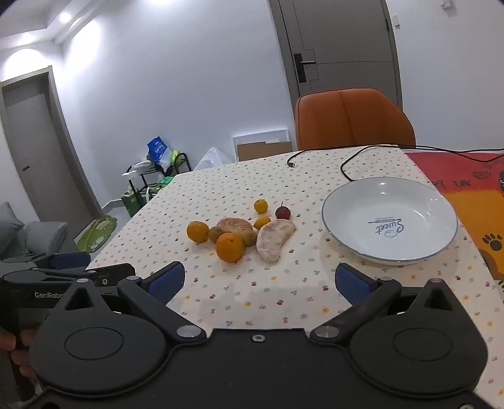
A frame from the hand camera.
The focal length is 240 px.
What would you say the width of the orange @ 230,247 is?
4.3 cm.
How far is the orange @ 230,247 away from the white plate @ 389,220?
24.8 cm.
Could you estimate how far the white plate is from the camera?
32.9 cm.
